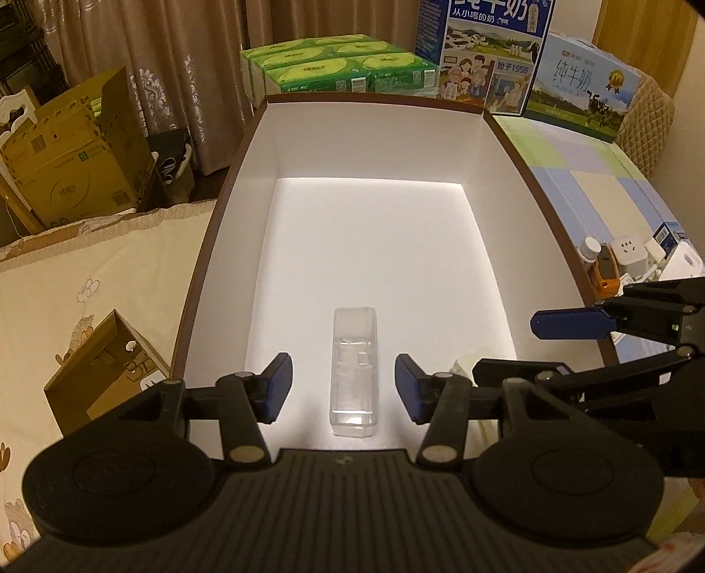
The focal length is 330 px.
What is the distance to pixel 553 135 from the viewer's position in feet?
1.70

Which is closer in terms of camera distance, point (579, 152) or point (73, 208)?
point (579, 152)

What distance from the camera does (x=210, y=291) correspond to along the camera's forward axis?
7.33 inches

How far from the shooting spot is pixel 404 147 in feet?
1.18

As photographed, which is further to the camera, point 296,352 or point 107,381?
point 107,381

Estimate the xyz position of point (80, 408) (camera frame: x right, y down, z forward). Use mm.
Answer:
(-502, 247, 438)

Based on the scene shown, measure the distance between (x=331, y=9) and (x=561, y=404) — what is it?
1.51 m

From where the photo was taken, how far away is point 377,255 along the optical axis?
1.080 feet

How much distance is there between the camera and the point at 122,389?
0.49m

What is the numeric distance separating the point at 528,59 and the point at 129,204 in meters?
1.09

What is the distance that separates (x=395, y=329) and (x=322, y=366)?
7.1 centimetres

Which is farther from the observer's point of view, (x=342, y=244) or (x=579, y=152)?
(x=579, y=152)

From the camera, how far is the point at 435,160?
0.37m

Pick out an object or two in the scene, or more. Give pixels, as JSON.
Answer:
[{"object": "clear plastic case", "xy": [354, 371]}, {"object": "white socket", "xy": [630, 253]}]

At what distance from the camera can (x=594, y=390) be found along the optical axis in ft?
0.29

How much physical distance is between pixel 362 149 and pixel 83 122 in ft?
2.53

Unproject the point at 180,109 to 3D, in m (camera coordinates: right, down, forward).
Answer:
(-0.790, -0.817, 1.290)

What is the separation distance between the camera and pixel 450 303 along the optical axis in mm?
299
